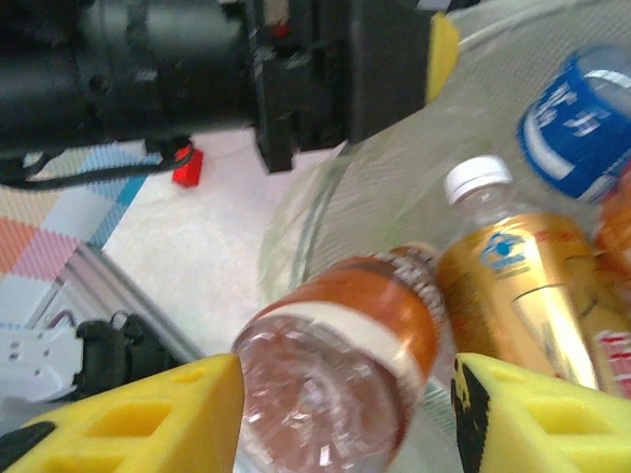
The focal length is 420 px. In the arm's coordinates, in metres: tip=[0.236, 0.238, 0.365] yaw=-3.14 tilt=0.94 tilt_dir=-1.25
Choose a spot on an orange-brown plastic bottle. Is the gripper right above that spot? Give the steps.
Orange-brown plastic bottle: pixel (355, 311)
Where the gripper would land: (393, 381)
Gap right in the picture ≈ -0.011 m
Gap up in the picture ≈ 0.021 m
Picture right, in the arm's axes = (cos(yaw), sin(yaw)) = (cos(-3.14), sin(-3.14)) = (-1.000, -0.002)
Picture up, in the arm's axes = (-sin(yaw), cos(yaw)) = (0.002, -1.000)
Move = gap right × picture right + gap up × picture up = -0.011 × (-1.000, -0.002) + 0.021 × (0.002, -1.000) = (0.011, -0.021) m
Goal = tip + move = (0.236, 0.238) + (0.011, -0.021) = (0.247, 0.217) m
Distance to move = √(0.011² + (-0.021)²) = 0.024 m
Lined up (within 0.02 m)? 0.024 ≥ 0.02, so no
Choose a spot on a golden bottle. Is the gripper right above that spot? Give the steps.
Golden bottle: pixel (528, 290)
Where the gripper would land: (393, 381)
Gap right in the picture ≈ 0.041 m
Gap up in the picture ≈ 0.033 m
Picture right, in the arm's axes = (cos(yaw), sin(yaw)) = (cos(-3.14), sin(-3.14)) = (-1.000, -0.002)
Picture up, in the arm's axes = (-sin(yaw), cos(yaw)) = (0.002, -1.000)
Move = gap right × picture right + gap up × picture up = 0.041 × (-1.000, -0.002) + 0.033 × (0.002, -1.000) = (-0.041, -0.033) m
Goal = tip + move = (0.236, 0.238) + (-0.041, -0.033) = (0.195, 0.205) m
Distance to move = √((-0.041)² + (-0.033)²) = 0.053 m
Lined up (within 0.02 m)? 0.053 ≥ 0.02, so no
